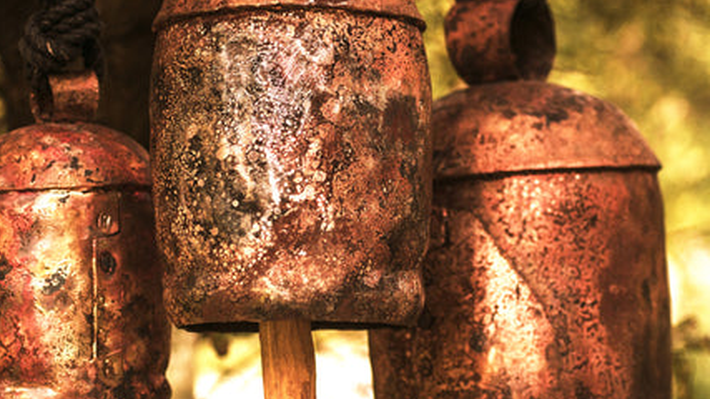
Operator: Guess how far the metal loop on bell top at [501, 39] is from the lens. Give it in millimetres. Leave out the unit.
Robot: 780
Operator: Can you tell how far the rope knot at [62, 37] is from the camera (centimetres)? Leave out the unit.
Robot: 71.4
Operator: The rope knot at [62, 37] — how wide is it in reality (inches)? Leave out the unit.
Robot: 1.3
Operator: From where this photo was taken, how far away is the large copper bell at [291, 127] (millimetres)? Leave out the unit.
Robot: 649
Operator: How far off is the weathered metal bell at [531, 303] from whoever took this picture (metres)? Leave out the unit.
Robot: 0.738
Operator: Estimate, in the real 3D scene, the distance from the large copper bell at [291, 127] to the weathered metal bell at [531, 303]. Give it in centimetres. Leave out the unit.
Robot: 14.0
